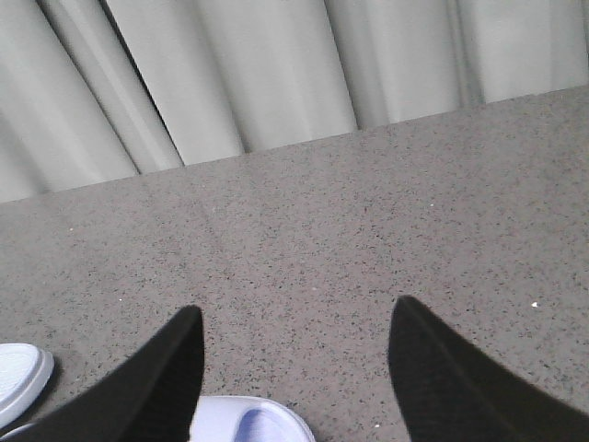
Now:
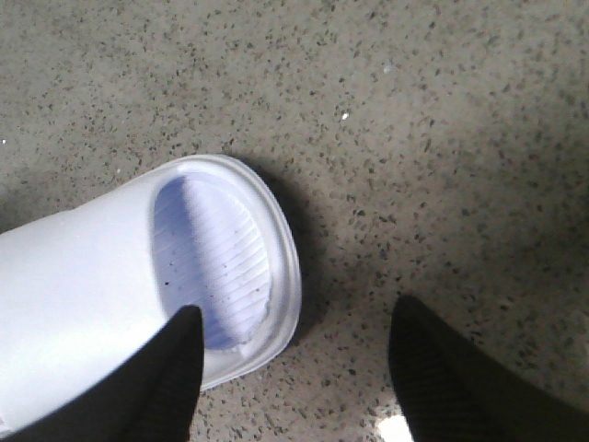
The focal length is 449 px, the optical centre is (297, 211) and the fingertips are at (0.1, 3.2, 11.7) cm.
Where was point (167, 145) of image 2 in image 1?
[249, 384]
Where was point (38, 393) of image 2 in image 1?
out of view
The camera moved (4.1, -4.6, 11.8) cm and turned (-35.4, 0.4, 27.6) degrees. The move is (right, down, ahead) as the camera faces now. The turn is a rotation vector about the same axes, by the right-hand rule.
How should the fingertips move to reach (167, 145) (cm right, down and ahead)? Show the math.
Match in image 1: (249, 384)
Lens distortion: small
Corrected for the turn = (249, 384) rotated by (35.4, -0.4, -27.6) degrees = (264, 110)
Shift in x = 264 − 167 = 97 px
Pixels from centre = 264 − 297 = -33 px
Depth = (focal length × move right − pixels from centre × move ahead) ÷ shift = (449 × 4.1 − (-33) × 11.8) ÷ 97 = (1840.9 − (-389.4)) ÷ 97 = 2230.3 ÷ 97 = 23.0 cm
Right of the camera = (x − centre x) × depth ÷ focal length = (167 − 297) × 23.0 ÷ 449 = -6.7 cm
Down from the camera = (y − centre y) × depth ÷ focal length = (145 − 211) × 23.0 ÷ 449 = -3.4 cm
Offset = (right, down, depth) − fingertips = (-6.7, -3.4, 23.0) − (0.1, 3.2, 11.7) = (-6.8, -6.6, 11.3) cm
Between the fingers? no
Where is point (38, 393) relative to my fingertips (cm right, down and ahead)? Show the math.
Match in image 1: out of view, so can't triangulate
Depth by eye ≈ 16.5 cm
Right of the camera = (x − centre x) × depth ÷ focal length = (38 − 297) × 16.5 ÷ 449 = -9.5 cm
Down from the camera = (y − centre y) × depth ÷ focal length = (393 − 211) × 16.5 ÷ 449 = 6.7 cm
Offset = (right, down, depth) − fingertips = (-9.5, 6.7, 16.5) − (0.1, 3.2, 11.7) = (-9.6, 3.5, 4.8) cm
Between the fingers? no
